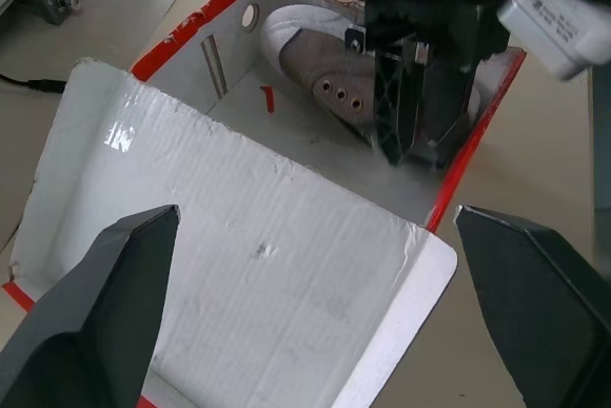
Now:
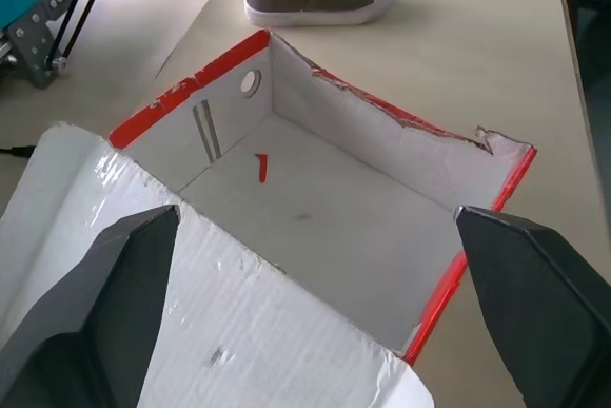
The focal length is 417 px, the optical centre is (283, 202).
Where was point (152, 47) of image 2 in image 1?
out of view
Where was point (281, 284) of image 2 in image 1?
[312, 185]
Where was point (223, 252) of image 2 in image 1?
[257, 160]
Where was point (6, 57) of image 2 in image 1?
out of view
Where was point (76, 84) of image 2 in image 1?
[90, 21]
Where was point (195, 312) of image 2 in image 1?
[233, 214]
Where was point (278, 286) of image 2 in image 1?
[309, 187]
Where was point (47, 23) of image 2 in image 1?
out of view
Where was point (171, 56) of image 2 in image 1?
out of view
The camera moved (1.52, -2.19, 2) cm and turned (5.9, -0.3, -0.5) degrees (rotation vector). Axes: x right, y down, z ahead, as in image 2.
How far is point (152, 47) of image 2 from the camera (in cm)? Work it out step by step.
Same point in image 1: out of view, so can't triangulate
Estimated depth ≈ 41.6 cm
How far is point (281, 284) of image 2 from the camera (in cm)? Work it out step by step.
Same point in image 1: (312, 185)
Lens distortion: small
Without the rotation = (312, 185) rotated by (-5.9, 0.3, 0.5) degrees = (314, 228)
Parallax in y = 228 - 284 = -56 px
Pixels from centre = 228 - 202 = 26 px
Depth = (focal length × move down - pixels from centre × move ahead) / parallax = (417 × (-2.19) - 26 × 2) / (-56) = (-913.23 - 52) / (-56) = -965.23 / (-56) = 17.2 cm
